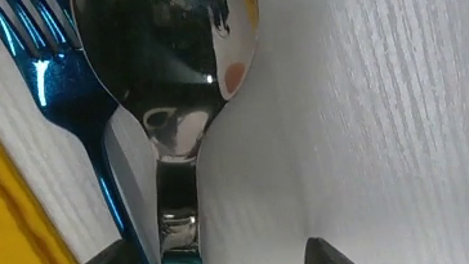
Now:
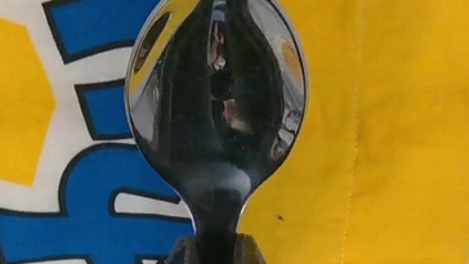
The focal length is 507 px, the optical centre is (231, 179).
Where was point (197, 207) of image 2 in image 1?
moved
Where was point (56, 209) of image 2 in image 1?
out of view
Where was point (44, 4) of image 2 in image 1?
out of view
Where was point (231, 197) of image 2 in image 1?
moved
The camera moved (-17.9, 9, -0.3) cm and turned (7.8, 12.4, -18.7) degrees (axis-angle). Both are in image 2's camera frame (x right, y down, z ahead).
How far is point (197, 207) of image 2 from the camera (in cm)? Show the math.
Match in image 1: it moved, so can't triangulate
Depth by eye ≈ 12.7 cm
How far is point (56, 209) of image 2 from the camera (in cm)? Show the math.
Match in image 1: out of view, so can't triangulate
Depth by eye ≈ 16.3 cm
